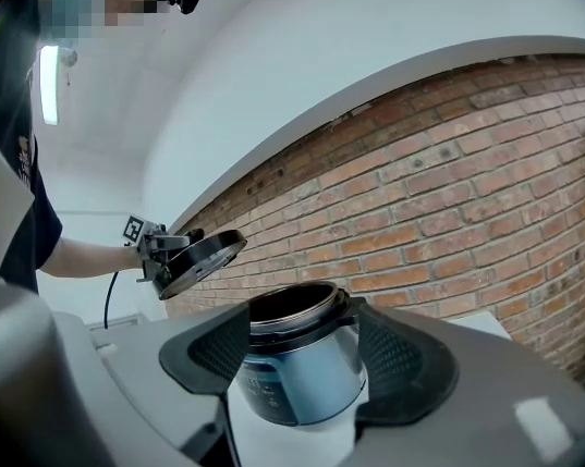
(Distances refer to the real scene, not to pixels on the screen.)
Input: I want to know how far pixel (282, 182) is from pixel (381, 199).
Output: 374 millimeters.
Input: Tell me how far it is between pixel (397, 151) and pixel (198, 287).
Output: 1407 millimeters.
Input: Say how much deeper pixel (282, 182) sits than pixel (350, 309).
Output: 390 millimeters.
Input: how far is pixel (350, 309) from pixel (251, 133) in real life
Output: 601 millimeters.
Input: Is pixel (411, 159) more than 300 millimeters from where the picture was taken? Write 1 for yes and 0 for no.
Output: 1
Input: distance from camera to pixel (397, 151)?
Output: 390 millimeters.
